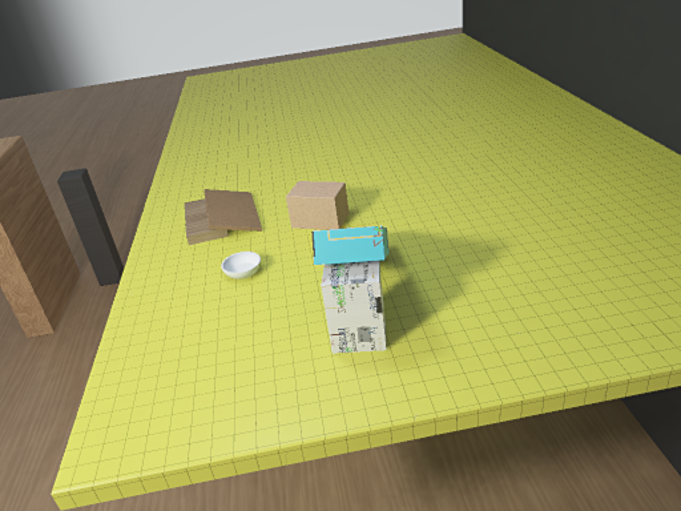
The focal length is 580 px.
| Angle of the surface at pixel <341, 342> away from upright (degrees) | 0 degrees |
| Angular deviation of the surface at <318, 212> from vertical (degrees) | 0 degrees |
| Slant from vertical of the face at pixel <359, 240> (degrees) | 30 degrees |
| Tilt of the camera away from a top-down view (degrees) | 58 degrees |
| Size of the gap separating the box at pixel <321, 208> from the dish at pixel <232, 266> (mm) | 111mm |
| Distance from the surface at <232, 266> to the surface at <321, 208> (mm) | 173mm |
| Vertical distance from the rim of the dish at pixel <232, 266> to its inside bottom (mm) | 15mm |
